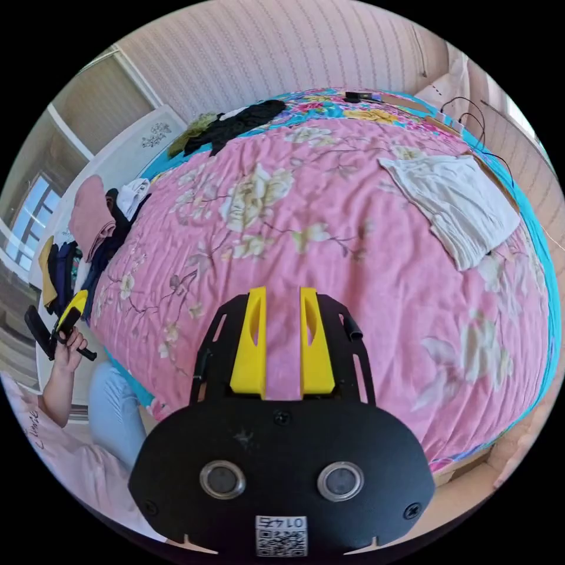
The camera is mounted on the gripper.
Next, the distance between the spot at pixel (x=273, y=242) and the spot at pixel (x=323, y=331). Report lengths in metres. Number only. 0.171
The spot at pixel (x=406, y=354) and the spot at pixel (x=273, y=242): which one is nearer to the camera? spot at pixel (x=406, y=354)
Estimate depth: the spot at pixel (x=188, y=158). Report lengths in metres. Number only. 0.570
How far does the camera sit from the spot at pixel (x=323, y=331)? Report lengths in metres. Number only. 0.082
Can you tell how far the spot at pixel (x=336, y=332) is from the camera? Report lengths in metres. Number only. 0.081
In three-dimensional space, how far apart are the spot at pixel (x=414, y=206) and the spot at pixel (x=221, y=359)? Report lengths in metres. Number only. 0.316
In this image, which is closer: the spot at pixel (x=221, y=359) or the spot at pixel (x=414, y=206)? spot at pixel (x=221, y=359)
